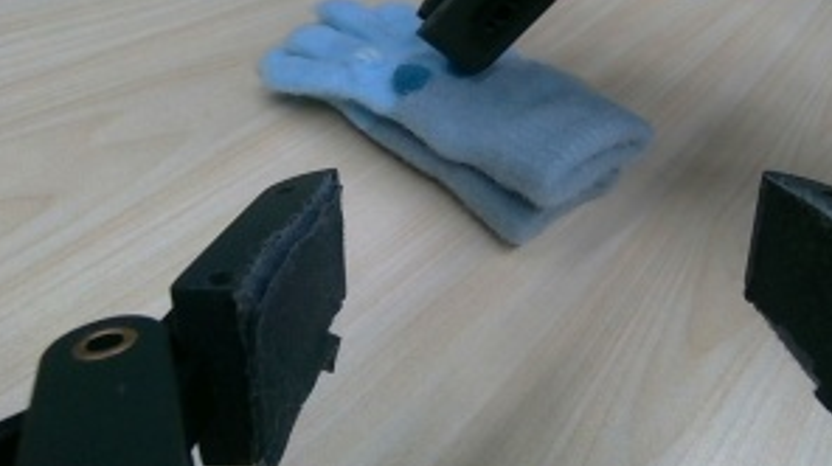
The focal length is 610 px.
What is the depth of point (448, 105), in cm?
19.5
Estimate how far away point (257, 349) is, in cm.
6.8
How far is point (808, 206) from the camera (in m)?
0.085
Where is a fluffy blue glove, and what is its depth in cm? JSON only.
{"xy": [527, 141], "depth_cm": 18.8}
